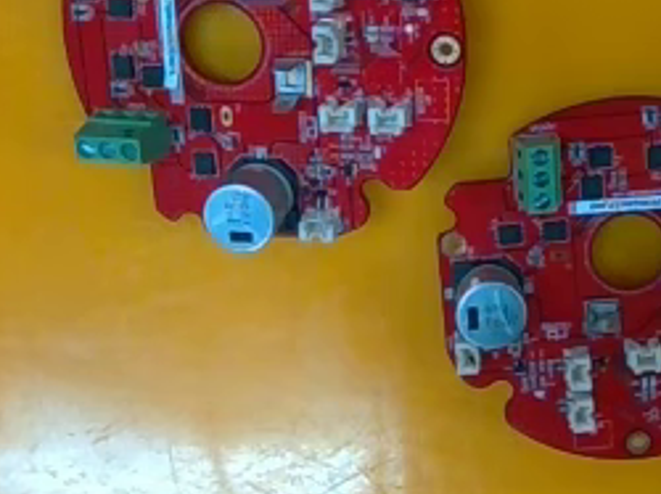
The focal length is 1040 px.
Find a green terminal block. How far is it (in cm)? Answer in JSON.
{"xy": [104, 141], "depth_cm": 22.5}
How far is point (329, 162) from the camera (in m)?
0.24
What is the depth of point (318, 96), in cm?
23.2
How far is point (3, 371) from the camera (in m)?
0.26
